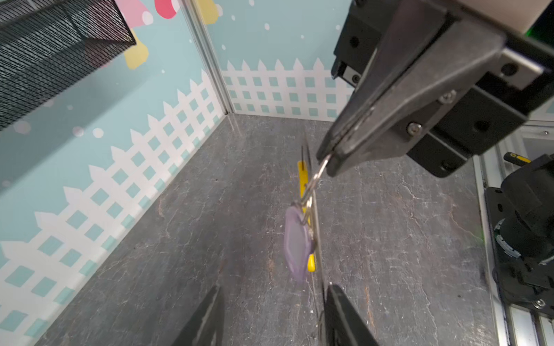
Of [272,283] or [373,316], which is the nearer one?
[373,316]

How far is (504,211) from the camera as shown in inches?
16.12

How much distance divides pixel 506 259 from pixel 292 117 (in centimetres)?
61.2

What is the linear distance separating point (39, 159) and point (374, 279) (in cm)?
64.2

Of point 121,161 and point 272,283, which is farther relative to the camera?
point 121,161

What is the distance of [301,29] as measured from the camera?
0.59 metres

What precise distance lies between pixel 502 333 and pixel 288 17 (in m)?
0.68

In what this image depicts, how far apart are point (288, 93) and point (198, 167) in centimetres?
35.3

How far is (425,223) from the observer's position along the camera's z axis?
0.43 metres

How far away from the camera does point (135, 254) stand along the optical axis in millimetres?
521

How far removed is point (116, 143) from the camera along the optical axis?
55.2cm

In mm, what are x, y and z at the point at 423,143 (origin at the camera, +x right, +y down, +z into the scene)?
(85, -16, 137)

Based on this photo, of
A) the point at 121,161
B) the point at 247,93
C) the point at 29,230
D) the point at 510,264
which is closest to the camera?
the point at 510,264

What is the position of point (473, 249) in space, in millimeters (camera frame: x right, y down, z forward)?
(321, 117, 390)

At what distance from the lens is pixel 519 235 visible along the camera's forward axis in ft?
1.13

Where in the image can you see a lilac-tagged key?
(295, 243)

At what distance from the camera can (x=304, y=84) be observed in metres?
0.69

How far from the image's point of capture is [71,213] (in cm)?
49.2
